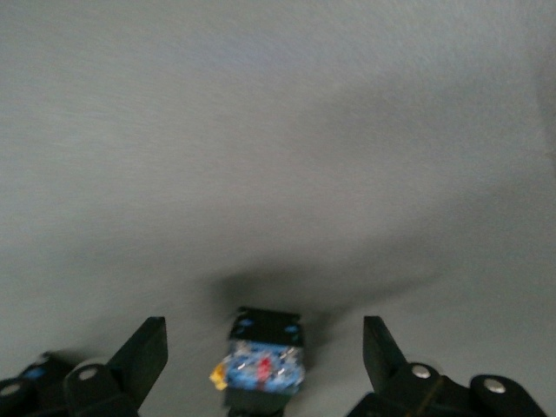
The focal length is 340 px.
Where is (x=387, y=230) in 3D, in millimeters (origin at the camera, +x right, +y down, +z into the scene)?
(54, 10, 169)

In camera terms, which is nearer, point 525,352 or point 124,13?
point 124,13

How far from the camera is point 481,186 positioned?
0.163m

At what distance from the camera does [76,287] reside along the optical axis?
178 millimetres

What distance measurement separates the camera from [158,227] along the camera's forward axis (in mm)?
169

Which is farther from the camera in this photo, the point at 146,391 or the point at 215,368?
the point at 215,368

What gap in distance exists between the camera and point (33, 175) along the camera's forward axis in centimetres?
16.3

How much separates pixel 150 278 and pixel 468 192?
0.548 ft

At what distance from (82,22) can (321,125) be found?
115 mm

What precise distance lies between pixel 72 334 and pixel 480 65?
0.248 meters

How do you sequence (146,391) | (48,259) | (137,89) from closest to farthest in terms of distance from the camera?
1. (146,391)
2. (137,89)
3. (48,259)

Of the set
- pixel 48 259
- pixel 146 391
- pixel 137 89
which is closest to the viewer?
pixel 146 391

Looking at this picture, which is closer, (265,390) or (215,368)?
(265,390)

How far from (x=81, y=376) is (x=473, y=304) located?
18.2cm

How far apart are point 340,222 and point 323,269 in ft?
0.087

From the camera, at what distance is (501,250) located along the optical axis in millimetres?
171

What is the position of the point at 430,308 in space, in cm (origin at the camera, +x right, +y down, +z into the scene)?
(8.1, 5.3, 18.0)

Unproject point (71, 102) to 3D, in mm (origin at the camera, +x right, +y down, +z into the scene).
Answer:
(-96, -50, 154)

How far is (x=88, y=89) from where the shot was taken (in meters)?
0.152

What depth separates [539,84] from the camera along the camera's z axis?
5.95 inches

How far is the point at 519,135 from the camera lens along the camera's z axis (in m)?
0.157

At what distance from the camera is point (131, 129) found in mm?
157

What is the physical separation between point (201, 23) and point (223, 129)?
0.151 feet
